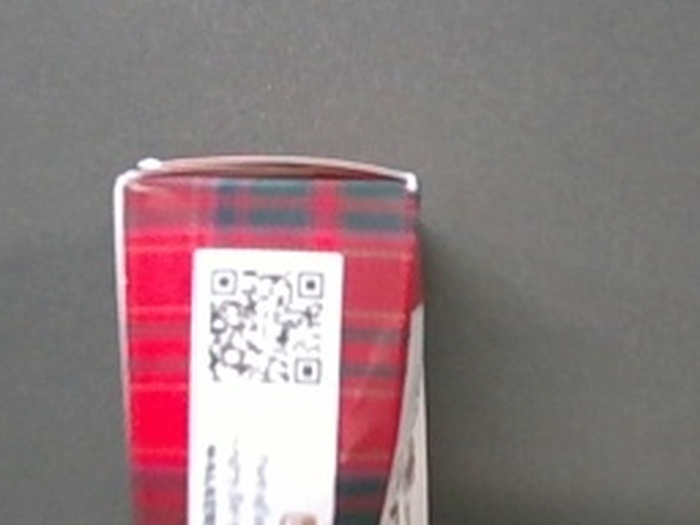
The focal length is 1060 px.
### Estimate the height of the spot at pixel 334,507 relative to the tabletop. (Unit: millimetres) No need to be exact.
approximately 101 millimetres

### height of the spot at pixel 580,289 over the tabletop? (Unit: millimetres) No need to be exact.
approximately 0 millimetres

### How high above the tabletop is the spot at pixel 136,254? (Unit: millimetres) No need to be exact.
approximately 105 millimetres

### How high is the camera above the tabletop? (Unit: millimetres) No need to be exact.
approximately 238 millimetres

